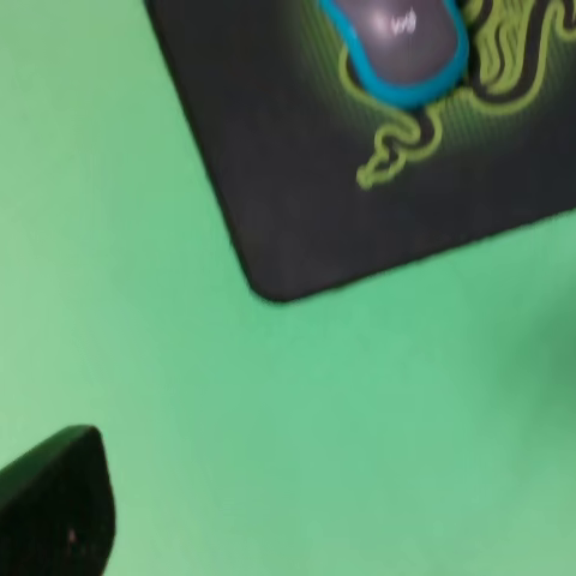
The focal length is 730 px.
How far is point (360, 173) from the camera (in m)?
0.373
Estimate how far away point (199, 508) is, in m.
0.385
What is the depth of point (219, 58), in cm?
36.5
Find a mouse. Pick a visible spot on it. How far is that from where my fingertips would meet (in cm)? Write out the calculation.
Where the fingertips would meet: pixel (402, 469), depth ≈ 12.4 cm
Mouse: pixel (407, 45), depth ≈ 32.9 cm
Ahead = object depth - fingertip depth = 32.9 - 12.4 = 20.5 cm
Right of the fingertips ≈ 0.8 cm
Down from the fingertips ≈ -14.1 cm
Total distance = sqrt(ahead^2 + right^2 + down^2) = sqrt(20.5^2 + 0.8^2 + (-14.1)^2) = 24.9 cm
